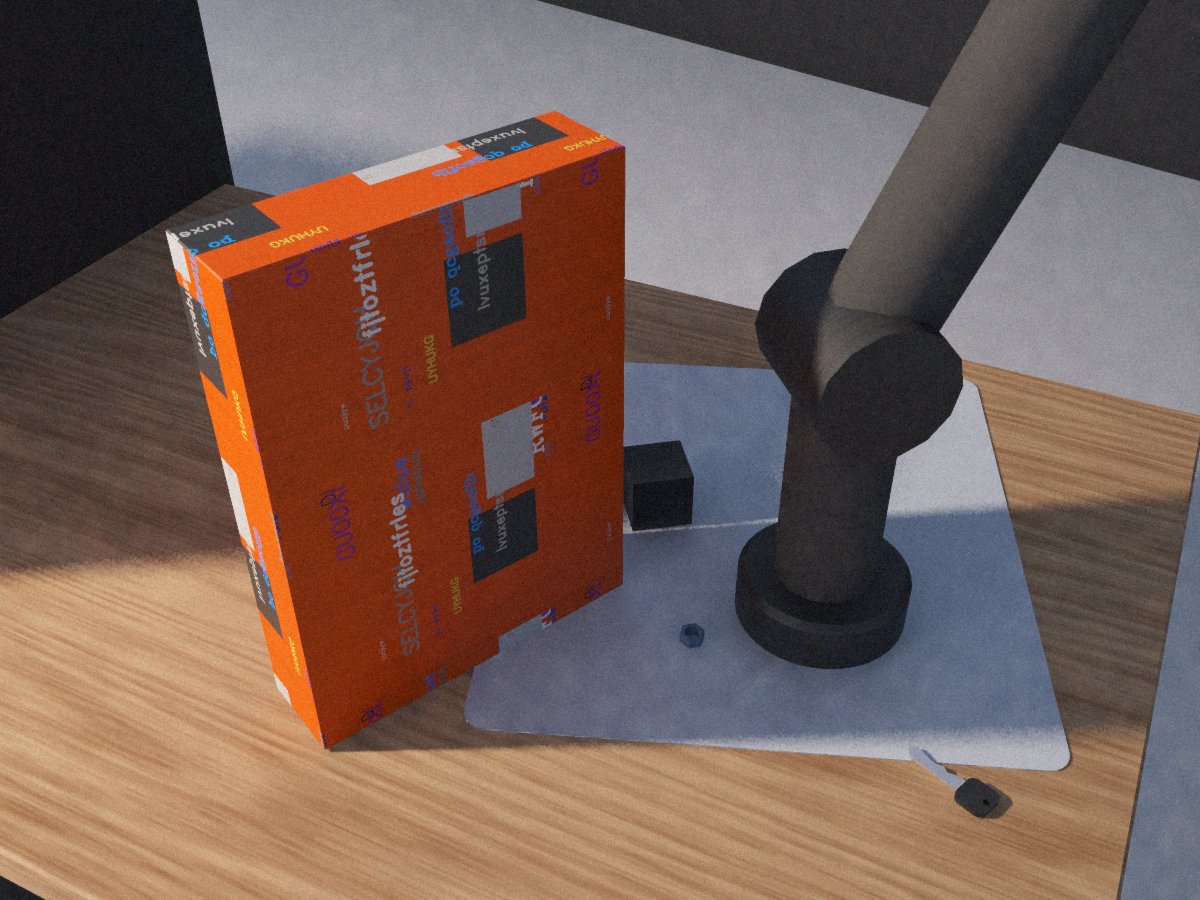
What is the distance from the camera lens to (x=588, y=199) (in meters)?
0.581

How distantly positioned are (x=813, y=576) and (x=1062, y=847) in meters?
0.182

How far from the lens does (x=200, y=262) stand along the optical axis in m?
0.494

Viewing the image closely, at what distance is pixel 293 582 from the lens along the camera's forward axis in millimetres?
580

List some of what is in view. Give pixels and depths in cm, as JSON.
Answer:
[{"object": "nut", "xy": [691, 631], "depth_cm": 71.7}, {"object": "key", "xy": [965, 790], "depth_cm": 62.7}]

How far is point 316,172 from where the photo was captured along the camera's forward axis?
3362mm

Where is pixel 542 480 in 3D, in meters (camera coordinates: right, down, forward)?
(-0.031, 0.016, 0.657)

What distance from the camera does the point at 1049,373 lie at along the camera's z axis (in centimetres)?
256.6

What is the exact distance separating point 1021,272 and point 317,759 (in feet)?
8.496

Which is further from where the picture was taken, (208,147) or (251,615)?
(208,147)

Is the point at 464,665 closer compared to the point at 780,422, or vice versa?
the point at 464,665

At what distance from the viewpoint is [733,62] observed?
4000mm

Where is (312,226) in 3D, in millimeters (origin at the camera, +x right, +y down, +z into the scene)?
(-120, -93, 516)

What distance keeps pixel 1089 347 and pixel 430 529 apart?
7.653ft

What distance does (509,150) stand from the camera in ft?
1.888

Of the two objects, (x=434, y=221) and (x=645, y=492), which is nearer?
(x=434, y=221)

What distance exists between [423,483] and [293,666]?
0.405 feet

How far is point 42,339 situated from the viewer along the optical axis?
97.9cm
